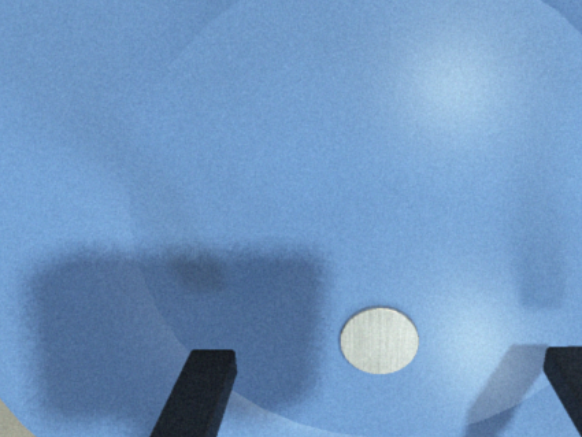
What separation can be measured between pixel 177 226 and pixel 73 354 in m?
0.044

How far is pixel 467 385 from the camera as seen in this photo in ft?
0.429

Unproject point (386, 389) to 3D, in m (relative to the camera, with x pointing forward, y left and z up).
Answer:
(0.135, -0.027, -0.047)

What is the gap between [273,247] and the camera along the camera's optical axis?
0.124 metres

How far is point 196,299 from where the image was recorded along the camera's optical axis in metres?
0.133

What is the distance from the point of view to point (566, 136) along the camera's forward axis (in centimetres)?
10.3

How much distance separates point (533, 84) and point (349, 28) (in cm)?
4.0

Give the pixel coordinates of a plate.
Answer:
(410, 170)

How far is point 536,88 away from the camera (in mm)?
101

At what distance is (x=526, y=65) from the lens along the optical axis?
3.92 inches

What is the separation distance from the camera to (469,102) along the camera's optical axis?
0.104m

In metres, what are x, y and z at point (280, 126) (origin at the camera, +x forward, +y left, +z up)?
(0.113, 0.002, 0.020)

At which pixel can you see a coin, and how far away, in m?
(380, 339), 0.127 m

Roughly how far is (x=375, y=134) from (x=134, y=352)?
0.084 meters

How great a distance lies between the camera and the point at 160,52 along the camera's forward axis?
0.110m
